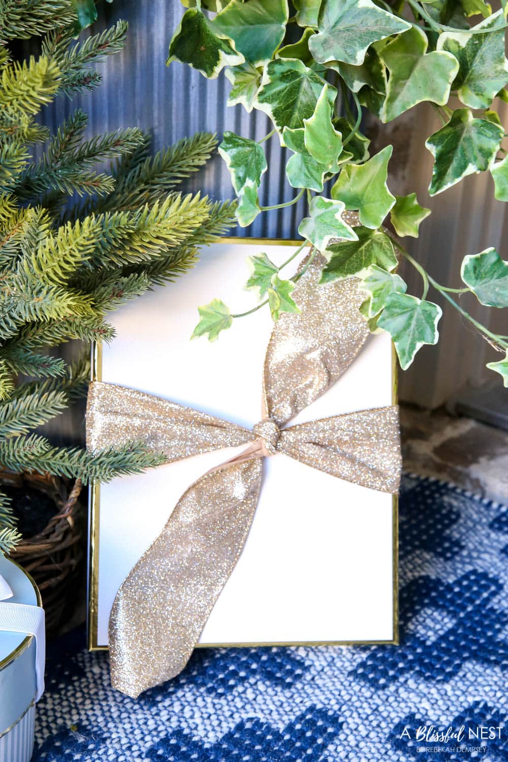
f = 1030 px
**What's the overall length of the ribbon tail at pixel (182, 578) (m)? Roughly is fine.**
Around 0.21 metres.

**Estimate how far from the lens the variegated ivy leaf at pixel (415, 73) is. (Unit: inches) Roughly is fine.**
Around 27 inches.

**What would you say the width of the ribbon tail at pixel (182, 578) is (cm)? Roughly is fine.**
Around 7 centimetres.

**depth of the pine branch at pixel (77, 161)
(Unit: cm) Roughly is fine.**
Around 74 centimetres.

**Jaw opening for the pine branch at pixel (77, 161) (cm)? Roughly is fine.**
Around 6 centimetres.

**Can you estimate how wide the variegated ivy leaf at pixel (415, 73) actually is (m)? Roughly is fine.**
Around 0.06 metres.

